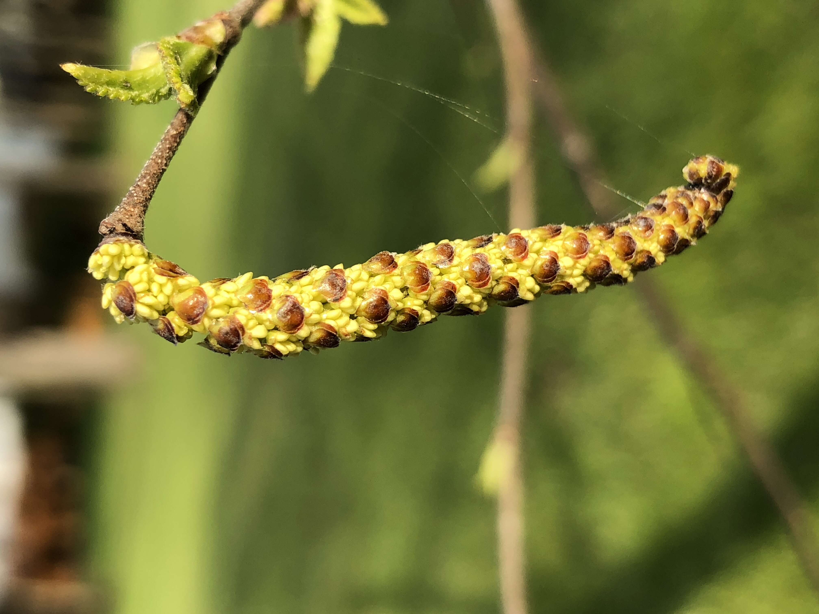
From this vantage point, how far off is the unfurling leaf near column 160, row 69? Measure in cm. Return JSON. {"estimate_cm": 8.3}
